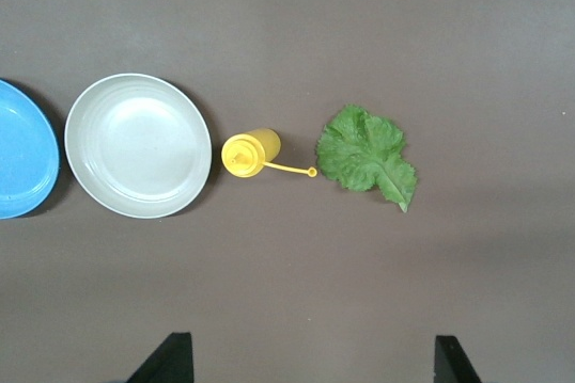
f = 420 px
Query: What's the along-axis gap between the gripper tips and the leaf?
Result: That'd be 43 centimetres.
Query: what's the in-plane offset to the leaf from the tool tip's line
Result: Correction is 4 centimetres to the right and 8 centimetres up.
